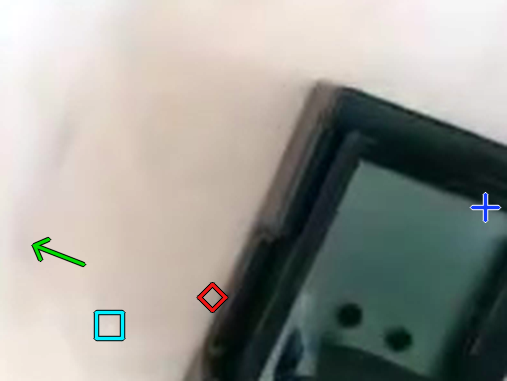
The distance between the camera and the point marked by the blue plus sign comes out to 11.7 centimeters.
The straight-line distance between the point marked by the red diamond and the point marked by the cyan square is 1.5 centimeters.
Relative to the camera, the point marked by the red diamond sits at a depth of 11.9 centimeters.
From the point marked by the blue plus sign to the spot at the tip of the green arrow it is 5.9 centimeters.
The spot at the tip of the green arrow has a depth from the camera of 11.4 centimeters.
